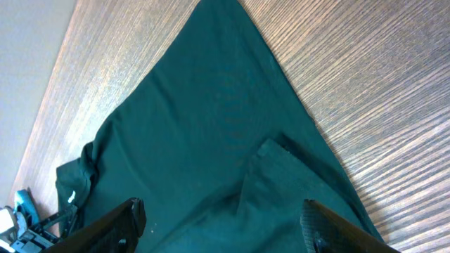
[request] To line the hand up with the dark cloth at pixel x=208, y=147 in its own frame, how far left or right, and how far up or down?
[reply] 2 cm left; 7 cm down
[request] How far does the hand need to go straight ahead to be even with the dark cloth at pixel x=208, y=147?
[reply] approx. 17 cm
